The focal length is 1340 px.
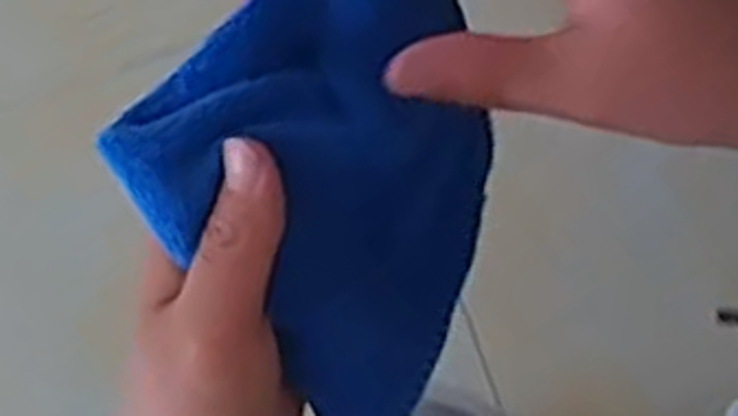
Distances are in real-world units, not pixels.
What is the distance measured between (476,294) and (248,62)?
101.3cm

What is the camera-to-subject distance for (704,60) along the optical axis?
1.114 ft

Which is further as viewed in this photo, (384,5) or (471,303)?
(471,303)

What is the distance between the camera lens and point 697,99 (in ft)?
1.12

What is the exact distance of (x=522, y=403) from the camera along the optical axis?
1.36m

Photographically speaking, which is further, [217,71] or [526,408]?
[526,408]

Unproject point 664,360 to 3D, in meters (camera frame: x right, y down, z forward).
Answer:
(0.279, 0.143, 1.261)

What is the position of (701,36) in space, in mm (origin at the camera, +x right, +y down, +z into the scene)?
(85, -44, 337)

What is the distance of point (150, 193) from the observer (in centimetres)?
33.7

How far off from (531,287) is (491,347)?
0.09 metres

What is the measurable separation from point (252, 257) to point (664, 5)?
0.12m

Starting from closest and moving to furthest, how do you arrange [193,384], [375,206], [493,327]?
[193,384] → [375,206] → [493,327]

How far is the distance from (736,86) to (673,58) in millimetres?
20

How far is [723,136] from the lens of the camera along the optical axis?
0.35m

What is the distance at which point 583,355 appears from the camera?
1.31 metres

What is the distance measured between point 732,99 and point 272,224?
0.404ft

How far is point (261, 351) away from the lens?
13.90 inches

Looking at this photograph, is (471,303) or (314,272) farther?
(471,303)

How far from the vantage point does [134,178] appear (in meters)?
0.34

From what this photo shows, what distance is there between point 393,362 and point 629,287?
89.2cm

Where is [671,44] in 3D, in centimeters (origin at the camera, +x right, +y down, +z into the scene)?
(7.7, -4.1, 33.6)

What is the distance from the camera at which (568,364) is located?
1.32 metres

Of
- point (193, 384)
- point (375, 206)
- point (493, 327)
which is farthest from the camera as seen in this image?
point (493, 327)
